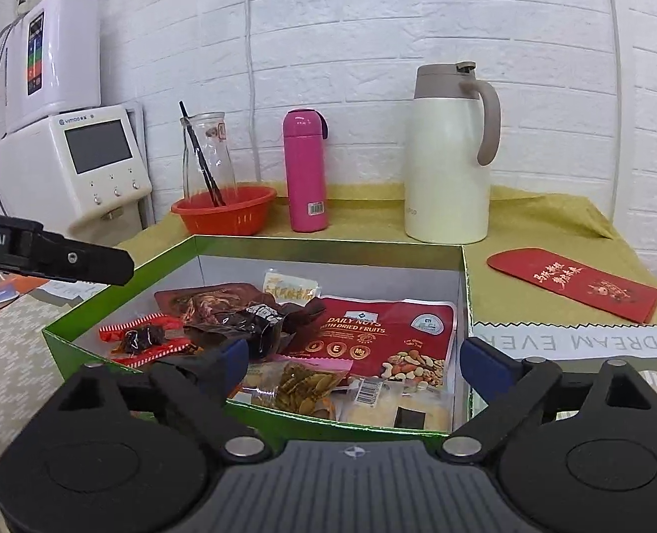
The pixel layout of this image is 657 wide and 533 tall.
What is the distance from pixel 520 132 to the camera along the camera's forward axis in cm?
51.9

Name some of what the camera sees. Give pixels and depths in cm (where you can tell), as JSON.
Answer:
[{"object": "red envelope", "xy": [577, 284], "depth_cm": 34.6}, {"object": "black packet", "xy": [261, 322], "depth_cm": 26.1}, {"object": "cream thermos jug", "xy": [450, 160], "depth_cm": 46.3}, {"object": "red nut pouch", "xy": [393, 331], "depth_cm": 28.7}, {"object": "pink bottle", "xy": [306, 169], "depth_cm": 56.8}, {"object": "glass carafe", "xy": [210, 157]}]

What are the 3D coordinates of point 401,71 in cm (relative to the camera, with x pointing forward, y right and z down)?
(54.0, 11.6, -32.1)

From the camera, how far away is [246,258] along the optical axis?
1.209ft

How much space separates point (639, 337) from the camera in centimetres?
24.1

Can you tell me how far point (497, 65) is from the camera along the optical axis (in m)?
0.49

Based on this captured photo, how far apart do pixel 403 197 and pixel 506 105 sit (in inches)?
9.31

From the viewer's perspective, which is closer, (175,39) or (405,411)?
(405,411)

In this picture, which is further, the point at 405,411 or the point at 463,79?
the point at 463,79

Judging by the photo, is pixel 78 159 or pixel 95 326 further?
pixel 78 159

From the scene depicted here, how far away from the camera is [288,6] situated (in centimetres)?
54.5

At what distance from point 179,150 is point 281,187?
0.858ft

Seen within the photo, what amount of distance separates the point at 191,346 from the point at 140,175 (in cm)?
64.1

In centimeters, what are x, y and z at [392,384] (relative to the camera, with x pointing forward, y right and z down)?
(22.5, 3.9, 7.6)

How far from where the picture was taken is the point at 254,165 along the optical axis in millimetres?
686

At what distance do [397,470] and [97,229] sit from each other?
791 mm

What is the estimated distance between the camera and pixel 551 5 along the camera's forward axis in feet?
1.34

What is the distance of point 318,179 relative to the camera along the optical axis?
57.9 centimetres
